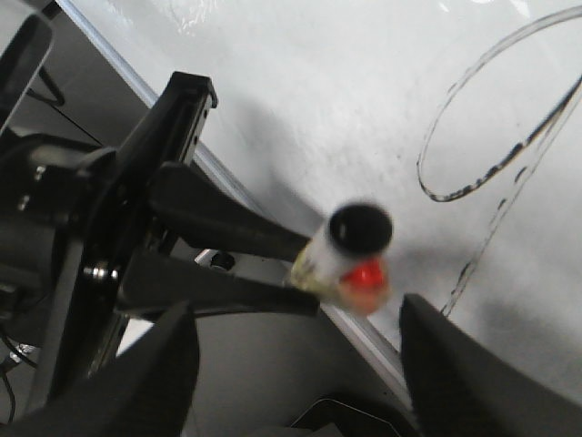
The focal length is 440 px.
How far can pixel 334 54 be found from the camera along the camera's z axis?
220mm

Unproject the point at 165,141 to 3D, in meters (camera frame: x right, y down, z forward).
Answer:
(-0.057, -0.030, 0.197)

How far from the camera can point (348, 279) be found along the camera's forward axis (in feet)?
0.483

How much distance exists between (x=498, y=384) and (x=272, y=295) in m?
0.101

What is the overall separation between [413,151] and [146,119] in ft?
0.387

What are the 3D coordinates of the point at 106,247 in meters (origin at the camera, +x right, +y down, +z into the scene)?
(-0.070, 0.014, 0.167)

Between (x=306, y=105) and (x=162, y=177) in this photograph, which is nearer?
(x=162, y=177)

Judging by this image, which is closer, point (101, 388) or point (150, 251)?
point (101, 388)

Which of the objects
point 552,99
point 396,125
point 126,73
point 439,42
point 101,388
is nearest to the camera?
point 101,388

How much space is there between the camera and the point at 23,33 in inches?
6.71

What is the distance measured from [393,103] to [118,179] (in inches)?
4.72

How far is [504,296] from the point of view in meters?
0.178

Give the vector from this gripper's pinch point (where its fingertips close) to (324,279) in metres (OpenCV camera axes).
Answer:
(0.009, -0.008, 0.034)

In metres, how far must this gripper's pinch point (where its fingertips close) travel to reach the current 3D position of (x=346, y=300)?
0.041

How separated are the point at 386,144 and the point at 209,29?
18.0 centimetres

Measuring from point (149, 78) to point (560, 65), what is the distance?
37.1cm

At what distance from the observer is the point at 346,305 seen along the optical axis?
0.157 m

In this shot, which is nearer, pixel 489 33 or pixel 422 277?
pixel 489 33

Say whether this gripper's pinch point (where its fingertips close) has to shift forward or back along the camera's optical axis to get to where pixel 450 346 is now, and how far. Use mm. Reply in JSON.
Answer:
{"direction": "back", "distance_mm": 33}

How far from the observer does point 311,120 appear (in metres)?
0.245

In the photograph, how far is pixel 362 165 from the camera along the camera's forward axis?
0.222 meters

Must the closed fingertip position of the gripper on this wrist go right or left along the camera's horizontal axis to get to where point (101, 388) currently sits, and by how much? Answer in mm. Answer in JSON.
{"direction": "left", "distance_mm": 33}

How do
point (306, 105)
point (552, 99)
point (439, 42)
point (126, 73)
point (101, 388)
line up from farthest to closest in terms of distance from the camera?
point (126, 73) > point (306, 105) > point (439, 42) > point (552, 99) > point (101, 388)

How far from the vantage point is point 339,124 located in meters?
0.228

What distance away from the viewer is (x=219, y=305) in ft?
0.521

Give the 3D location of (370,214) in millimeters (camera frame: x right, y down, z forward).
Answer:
(19, 1, 113)

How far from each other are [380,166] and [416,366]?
5.01 inches
